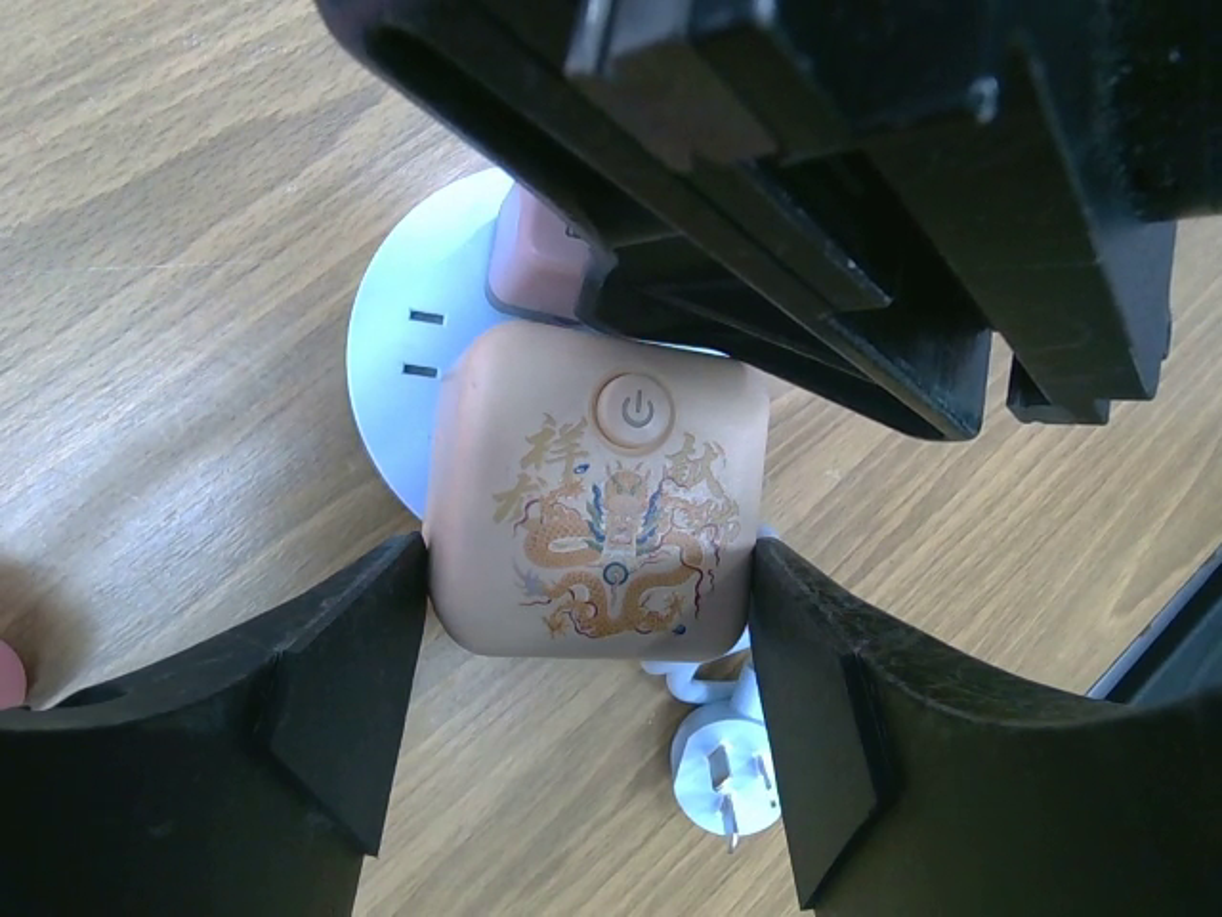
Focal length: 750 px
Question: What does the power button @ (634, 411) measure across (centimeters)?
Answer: Around 1.3cm across.

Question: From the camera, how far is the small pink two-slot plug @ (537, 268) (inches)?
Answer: 5.6in or so.

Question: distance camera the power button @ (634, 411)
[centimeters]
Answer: About 12.7cm.

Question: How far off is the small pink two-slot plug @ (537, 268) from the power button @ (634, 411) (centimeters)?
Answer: I get 3.7cm.

